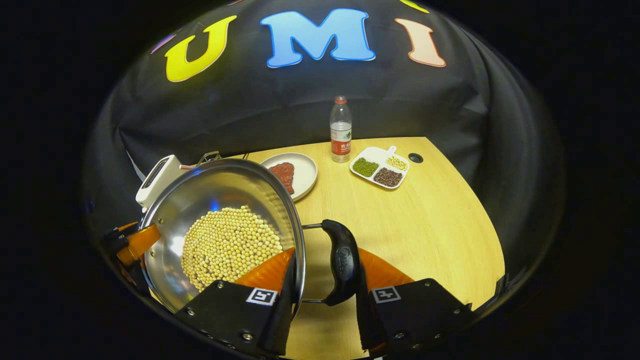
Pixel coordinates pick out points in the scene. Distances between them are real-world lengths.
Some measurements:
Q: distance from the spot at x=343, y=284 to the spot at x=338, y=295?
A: 0.012 metres
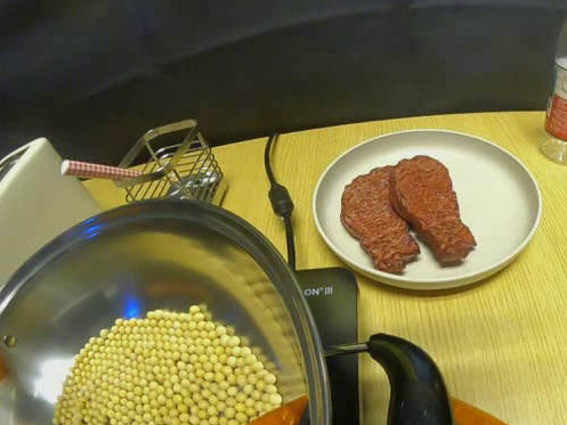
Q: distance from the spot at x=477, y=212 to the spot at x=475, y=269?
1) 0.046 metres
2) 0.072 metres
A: 2
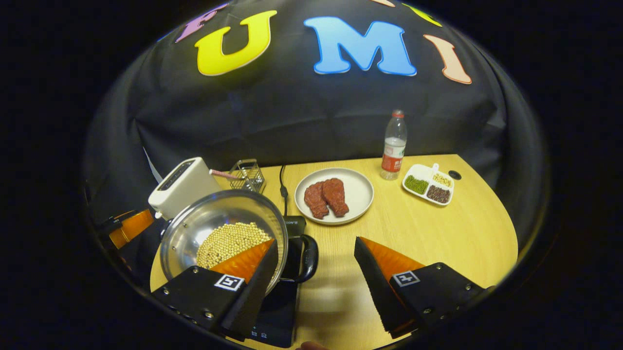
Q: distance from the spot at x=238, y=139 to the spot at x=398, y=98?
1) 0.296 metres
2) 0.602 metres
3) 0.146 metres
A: 2
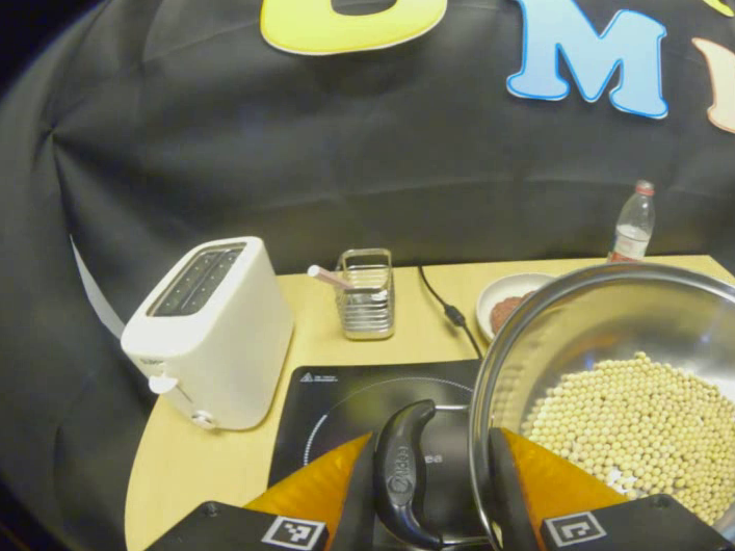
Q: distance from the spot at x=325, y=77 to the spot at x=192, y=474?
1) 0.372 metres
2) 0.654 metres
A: 2
